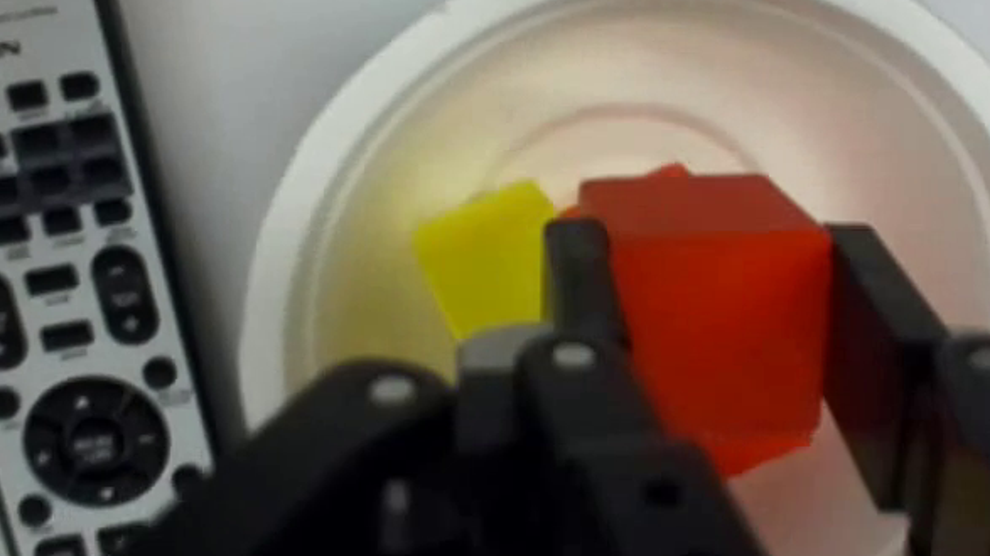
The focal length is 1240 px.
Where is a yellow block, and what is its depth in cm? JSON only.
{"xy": [476, 245], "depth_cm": 24.5}
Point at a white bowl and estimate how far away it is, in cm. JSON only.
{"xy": [709, 51], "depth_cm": 25.6}
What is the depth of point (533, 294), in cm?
24.3
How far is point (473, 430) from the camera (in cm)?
12.3
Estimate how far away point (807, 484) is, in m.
0.26
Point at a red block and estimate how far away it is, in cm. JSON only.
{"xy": [722, 250], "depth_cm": 15.5}
